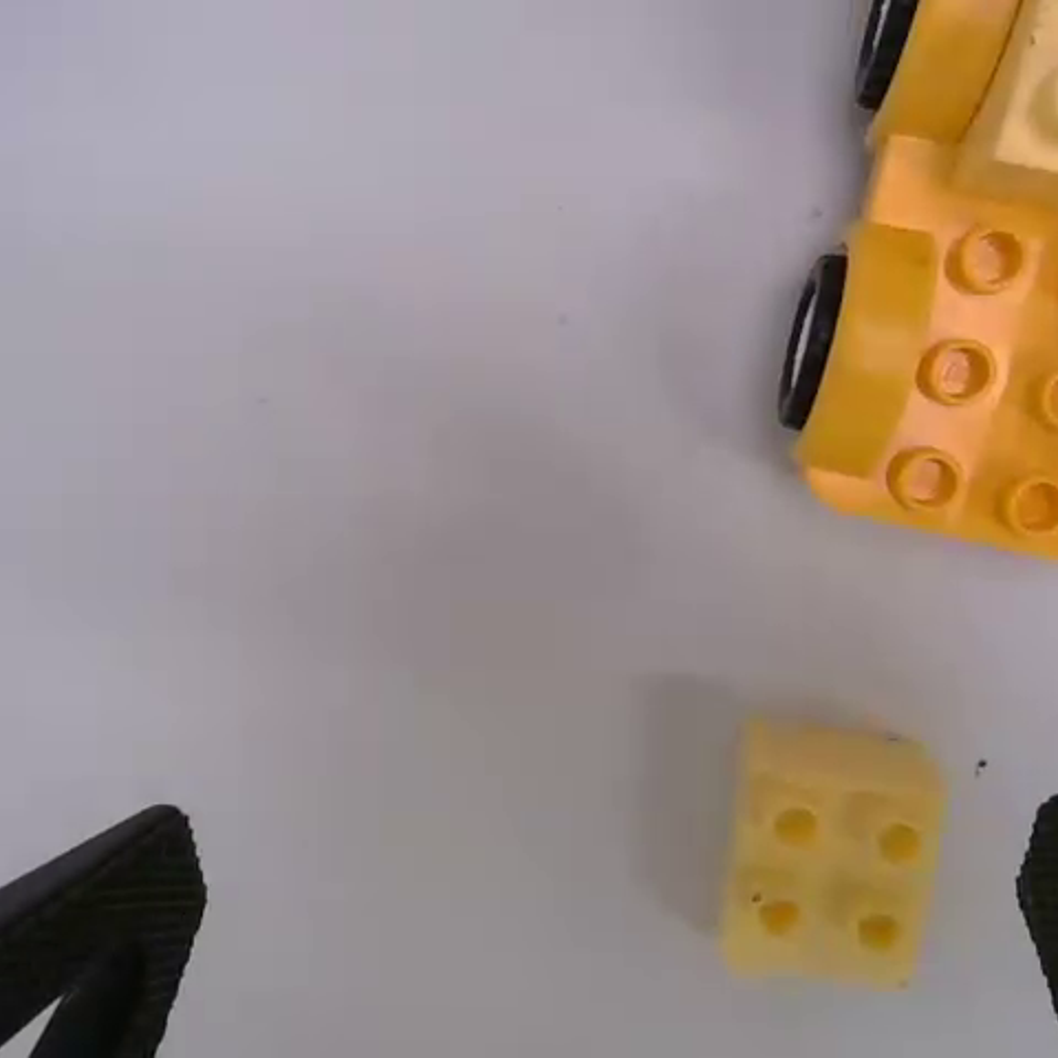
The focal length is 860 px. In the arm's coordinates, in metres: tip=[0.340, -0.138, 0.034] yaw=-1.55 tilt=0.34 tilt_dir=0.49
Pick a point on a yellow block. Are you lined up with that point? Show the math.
Yellow block: at (836, 856)
Spot straight below the gripper: (670, 672)
Gap right in the picture ≈ 0.029 m
Gap up in the picture ≈ -0.024 m
Picture right, in the arm's axes = (cos(yaw), sin(yaw)) = (cos(-1.55), sin(-1.55)) = (0.021, -1.000)
Picture up, in the arm's axes = (-sin(yaw), cos(yaw)) = (1.000, 0.021)
Move = gap right × picture right + gap up × picture up = 0.029 × (0.021, -1.000) + (-0.024) × (1.000, 0.021) = (-0.023, -0.030) m
Goal = tip + move = (0.340, -0.138) + (-0.023, -0.030) = (0.317, -0.168) m
Length of the move = √((-0.023)² + (-0.030)²) = 0.038 m
Lined up (within 0.02 m)? 0.038 ≥ 0.02, so no
